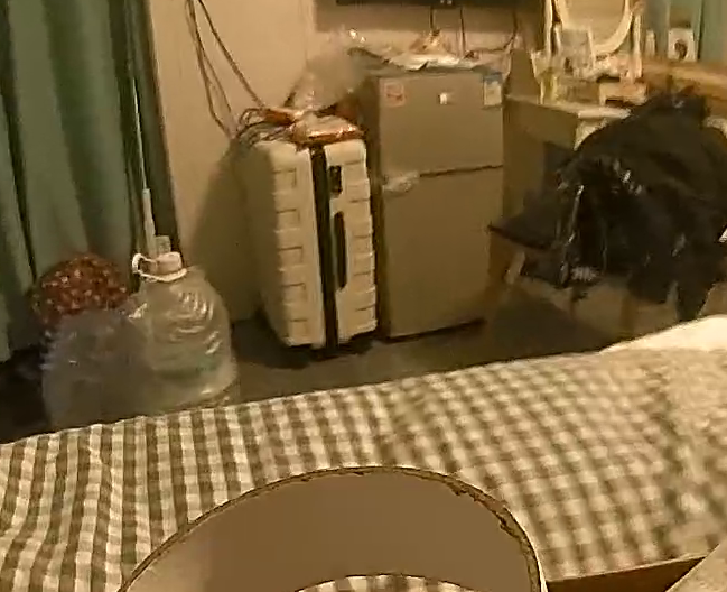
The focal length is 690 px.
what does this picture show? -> A dimly lit bedroom with a checkered bed in front and a suitcase, a small fridge and a clothes-covered chair behind it.
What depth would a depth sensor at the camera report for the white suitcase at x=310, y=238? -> Around 1.85 m
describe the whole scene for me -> It's a cluttered bedroom seen over a bed with a checkered cover, with a curved grey piece in the foreground. Behind the bed are big clear plastic bottles, a pale upright suitcase, a two-door fridge and a chair piled with dark clothing. A green curtain hangs on the left and a vanity with a mirror stands at the upper right.
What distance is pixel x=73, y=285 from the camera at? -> Around 2.02 m
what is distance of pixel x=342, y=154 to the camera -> Around 1.80 m
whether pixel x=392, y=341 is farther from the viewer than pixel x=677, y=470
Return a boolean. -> True
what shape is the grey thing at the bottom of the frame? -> It's a curved arch, like part of a ring.
